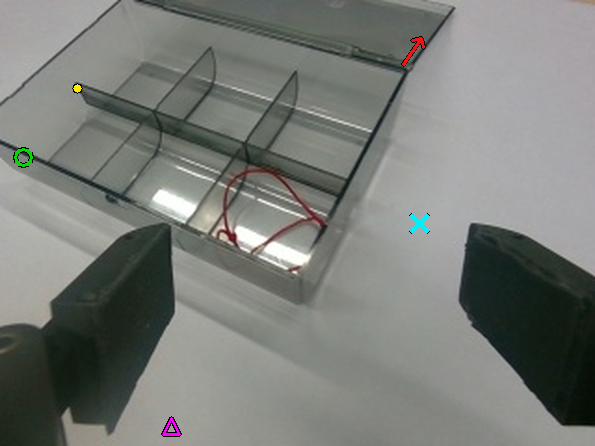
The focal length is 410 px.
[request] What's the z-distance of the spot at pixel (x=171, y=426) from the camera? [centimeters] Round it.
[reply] 16
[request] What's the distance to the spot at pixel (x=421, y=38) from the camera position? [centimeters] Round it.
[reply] 28
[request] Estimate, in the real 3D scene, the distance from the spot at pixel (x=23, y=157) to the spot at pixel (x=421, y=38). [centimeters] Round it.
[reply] 25
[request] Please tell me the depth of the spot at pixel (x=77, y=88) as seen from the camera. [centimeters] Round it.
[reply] 24
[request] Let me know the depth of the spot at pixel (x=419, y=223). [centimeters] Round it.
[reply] 21
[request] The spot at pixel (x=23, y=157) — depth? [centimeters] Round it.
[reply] 18
